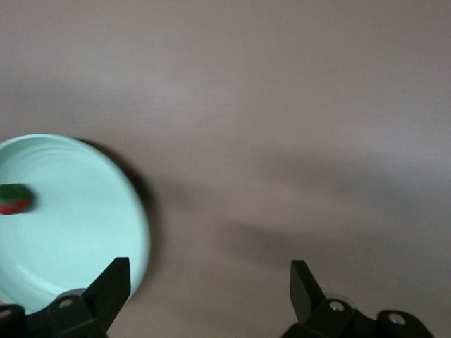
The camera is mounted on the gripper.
The remaining forward travel before the fingers are even with the plate at 85,221 is 12 cm.
In this image, the plate at 85,221 sits on the gripper's left.
The depth of the strawberry at 16,196 is 27 cm.
